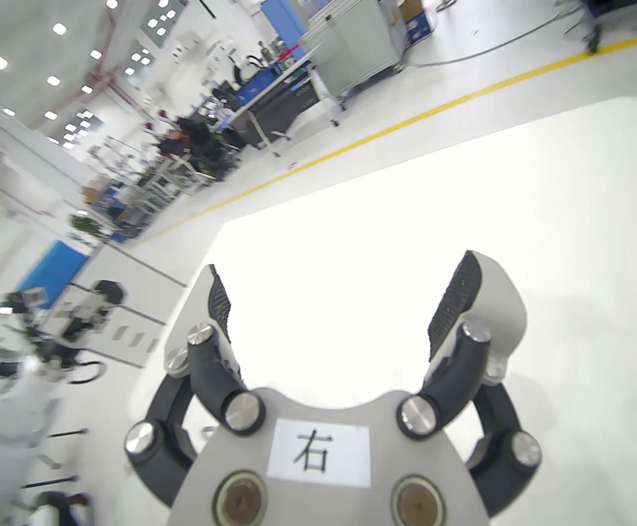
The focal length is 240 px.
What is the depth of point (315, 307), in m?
0.376
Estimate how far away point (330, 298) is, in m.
0.368
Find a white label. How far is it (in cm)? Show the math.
Pixel: (308, 452)
Opposite edges: (272, 448), (370, 457)
Size in pixels = sqrt((370 - 272)^2 + (457 - 448)^2) = 98 px
Real size ≈ 2.2 cm
Distance from the camera = focal length * real size / size in pixels = 240 * 2.2 / 98 = 5.4 cm
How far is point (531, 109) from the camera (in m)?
1.237
